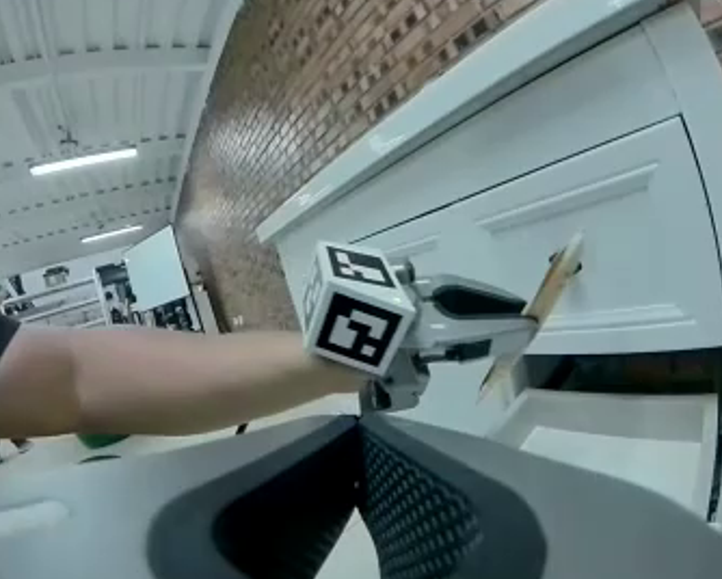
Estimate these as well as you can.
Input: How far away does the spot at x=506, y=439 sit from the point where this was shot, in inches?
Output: The camera is 15.8 inches from the spot at x=506, y=439.
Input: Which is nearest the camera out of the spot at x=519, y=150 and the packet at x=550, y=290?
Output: Closer: the packet at x=550, y=290
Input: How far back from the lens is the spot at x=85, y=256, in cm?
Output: About 433.5 centimetres.
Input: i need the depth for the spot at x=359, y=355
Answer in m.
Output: I'd say 0.248 metres.
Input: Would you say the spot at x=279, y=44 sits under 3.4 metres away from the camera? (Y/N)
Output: Y
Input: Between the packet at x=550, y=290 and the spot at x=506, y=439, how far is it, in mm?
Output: 247 millimetres or so.
